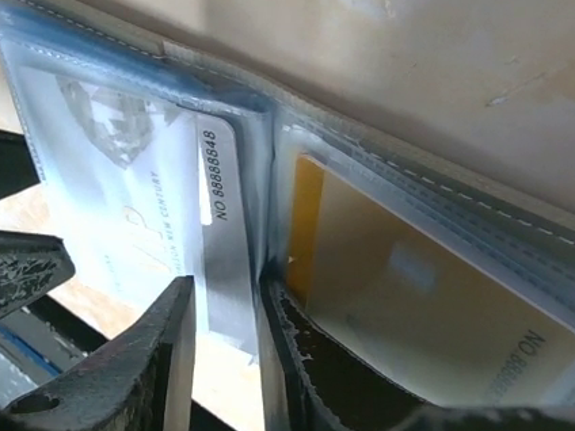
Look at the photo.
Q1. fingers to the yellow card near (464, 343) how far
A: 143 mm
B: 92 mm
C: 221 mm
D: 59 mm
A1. D

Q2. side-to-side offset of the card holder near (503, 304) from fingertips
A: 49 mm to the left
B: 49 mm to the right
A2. B

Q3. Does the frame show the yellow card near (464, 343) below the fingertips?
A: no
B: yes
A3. B

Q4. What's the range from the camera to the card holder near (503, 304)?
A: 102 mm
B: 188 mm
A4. A

